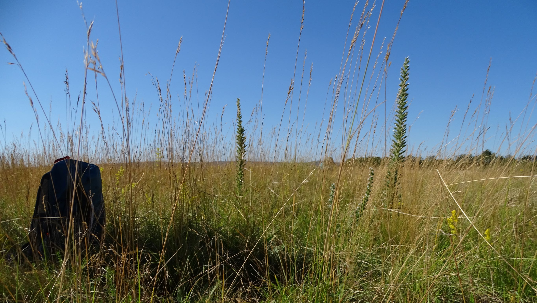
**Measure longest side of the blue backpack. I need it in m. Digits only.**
0.48

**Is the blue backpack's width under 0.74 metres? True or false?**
true

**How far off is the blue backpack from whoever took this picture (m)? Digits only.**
1.35

